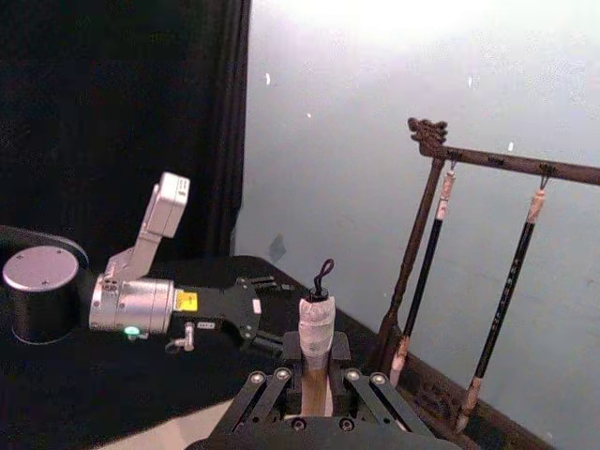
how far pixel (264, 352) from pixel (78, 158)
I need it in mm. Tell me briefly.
That's roughly 682 millimeters.
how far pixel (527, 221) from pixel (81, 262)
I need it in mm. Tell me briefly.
That's roughly 430 millimeters.
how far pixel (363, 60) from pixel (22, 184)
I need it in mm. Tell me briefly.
That's roughly 736 millimeters.
